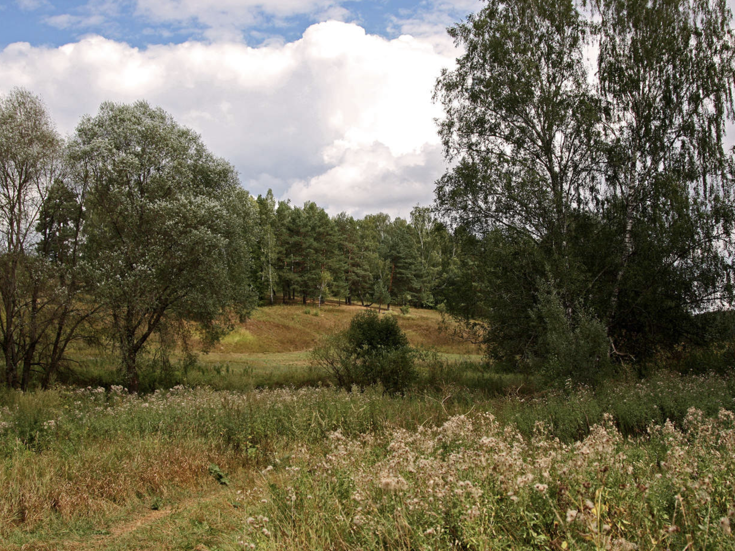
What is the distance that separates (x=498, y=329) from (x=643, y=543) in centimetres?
1578

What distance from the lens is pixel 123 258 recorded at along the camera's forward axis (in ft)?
57.5

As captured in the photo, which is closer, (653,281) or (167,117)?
(653,281)

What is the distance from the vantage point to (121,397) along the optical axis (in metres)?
14.0

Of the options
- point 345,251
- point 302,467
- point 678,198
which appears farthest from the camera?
point 345,251

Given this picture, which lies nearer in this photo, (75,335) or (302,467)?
(302,467)

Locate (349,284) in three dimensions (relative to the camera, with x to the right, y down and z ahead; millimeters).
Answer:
(-2448, 1191, 62358)

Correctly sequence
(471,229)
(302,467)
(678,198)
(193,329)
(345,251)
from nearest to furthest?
(302,467) < (678,198) < (471,229) < (193,329) < (345,251)

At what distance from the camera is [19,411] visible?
10227 mm

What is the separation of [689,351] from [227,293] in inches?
716

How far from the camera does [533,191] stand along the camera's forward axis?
53.6 feet

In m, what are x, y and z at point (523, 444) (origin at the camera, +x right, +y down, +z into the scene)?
(1.52, 1.66, 4.61)

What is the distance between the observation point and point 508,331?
17.9 m

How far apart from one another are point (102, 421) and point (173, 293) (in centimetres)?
1055

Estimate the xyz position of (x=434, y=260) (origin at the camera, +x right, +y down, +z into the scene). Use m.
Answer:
(9.78, -2.11, 68.04)

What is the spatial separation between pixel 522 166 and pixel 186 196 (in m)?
13.2

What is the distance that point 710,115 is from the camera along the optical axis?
16.7 metres

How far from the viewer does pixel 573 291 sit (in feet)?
50.9

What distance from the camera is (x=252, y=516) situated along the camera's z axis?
4.06 meters

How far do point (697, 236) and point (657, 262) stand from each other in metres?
1.41

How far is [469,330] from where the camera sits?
20635mm

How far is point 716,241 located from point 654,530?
16.7 meters

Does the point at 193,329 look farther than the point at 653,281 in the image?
Yes
